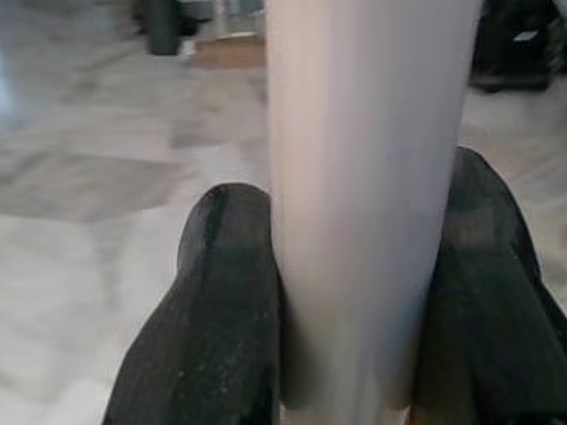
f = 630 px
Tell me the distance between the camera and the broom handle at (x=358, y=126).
around 6.1 cm
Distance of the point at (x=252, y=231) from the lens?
around 7.8 cm
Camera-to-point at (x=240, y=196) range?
around 8.4 cm
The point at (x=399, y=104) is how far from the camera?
around 6.0 cm
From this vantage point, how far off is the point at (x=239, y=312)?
around 6.7 cm
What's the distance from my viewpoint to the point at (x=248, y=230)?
around 7.8 cm
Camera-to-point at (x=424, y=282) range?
around 7.4 cm
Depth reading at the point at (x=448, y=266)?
around 7.6 cm
